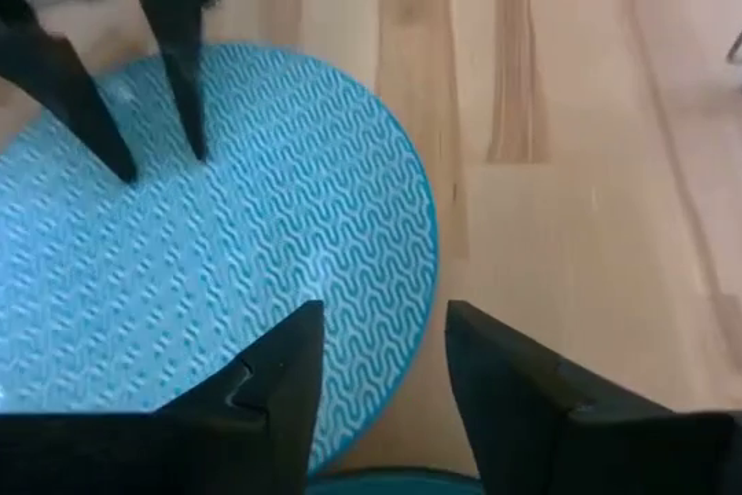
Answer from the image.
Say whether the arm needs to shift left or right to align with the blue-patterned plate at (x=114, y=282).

left

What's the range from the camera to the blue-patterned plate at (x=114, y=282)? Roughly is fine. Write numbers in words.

twenty centimetres

